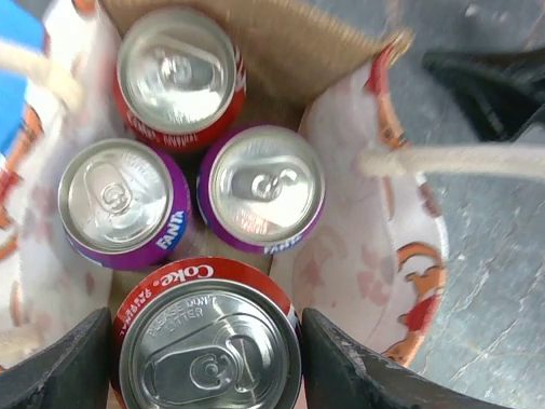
<question>What's the minimum gripper opening that fits around the Coke can @ [180, 81]? Give it in cm.</question>
<answer>Just about 6.1 cm.</answer>
<question>I want to know how far the Coke can @ [180, 81] is from the camera. Give it in cm.</question>
<answer>Roughly 19.1 cm.</answer>
